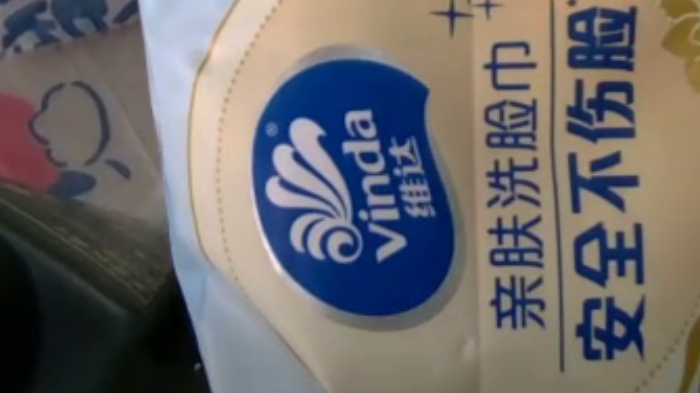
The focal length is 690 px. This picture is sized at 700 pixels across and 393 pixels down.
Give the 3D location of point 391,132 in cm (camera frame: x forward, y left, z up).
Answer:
(5.6, -0.3, 0.5)

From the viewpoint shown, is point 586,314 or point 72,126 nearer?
point 586,314

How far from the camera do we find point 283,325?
63 millimetres

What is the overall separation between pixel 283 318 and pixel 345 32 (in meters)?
0.026

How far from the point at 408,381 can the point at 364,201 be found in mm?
17

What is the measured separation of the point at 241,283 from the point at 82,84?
0.539 feet

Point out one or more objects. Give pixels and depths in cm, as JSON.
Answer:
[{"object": "pack", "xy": [462, 191], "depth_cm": 5.7}]

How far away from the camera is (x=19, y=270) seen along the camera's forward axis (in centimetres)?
9.5

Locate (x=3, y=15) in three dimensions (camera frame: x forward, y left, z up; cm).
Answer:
(19.5, 9.6, 5.0)

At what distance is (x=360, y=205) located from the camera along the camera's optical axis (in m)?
0.058

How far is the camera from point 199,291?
0.067 metres

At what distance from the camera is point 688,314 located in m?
0.058

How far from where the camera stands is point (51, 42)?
20.5cm

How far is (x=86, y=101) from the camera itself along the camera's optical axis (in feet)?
0.678

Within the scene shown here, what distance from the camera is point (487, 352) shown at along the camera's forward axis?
0.059 metres

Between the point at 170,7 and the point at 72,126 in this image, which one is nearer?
the point at 170,7

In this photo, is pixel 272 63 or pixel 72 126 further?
pixel 72 126

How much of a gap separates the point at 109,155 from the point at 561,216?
17.4cm
